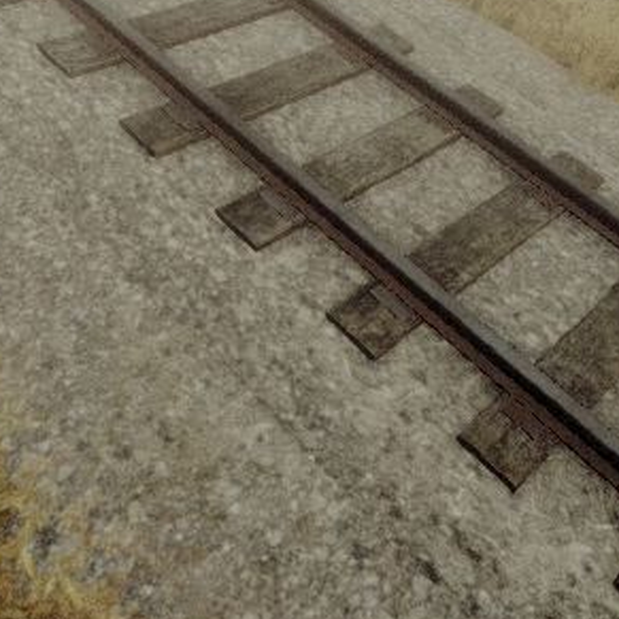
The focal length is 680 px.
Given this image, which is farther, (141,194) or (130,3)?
(130,3)

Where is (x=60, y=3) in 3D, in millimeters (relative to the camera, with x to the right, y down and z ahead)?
(-1833, -2318, 5341)

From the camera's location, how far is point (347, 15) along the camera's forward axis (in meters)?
5.41

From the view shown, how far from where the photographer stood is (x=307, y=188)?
4.16 metres

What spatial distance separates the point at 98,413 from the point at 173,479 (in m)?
0.52

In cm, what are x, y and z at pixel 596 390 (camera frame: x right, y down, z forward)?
(162, 45, 367)

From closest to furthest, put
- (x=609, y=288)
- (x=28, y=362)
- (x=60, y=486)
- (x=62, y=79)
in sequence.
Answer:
(x=60, y=486), (x=28, y=362), (x=609, y=288), (x=62, y=79)

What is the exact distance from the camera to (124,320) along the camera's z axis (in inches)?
155

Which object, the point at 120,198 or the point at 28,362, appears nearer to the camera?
the point at 28,362

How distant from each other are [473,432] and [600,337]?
3.64 ft

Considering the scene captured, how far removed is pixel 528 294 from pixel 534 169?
1095 mm

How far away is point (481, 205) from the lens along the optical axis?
4486 millimetres

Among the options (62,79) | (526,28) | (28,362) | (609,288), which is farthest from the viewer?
(526,28)

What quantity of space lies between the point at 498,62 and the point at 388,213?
256 centimetres

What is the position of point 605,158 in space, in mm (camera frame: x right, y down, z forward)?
(2391, -1224, 5155)

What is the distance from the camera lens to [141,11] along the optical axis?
5.50 m

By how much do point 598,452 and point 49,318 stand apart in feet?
9.80

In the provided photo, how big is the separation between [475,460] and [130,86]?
3.47 metres

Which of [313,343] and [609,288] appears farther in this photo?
[609,288]

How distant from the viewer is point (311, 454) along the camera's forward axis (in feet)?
11.6

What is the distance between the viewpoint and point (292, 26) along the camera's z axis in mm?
5650

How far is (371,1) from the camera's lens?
20.1 ft

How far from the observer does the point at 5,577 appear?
3.41 metres
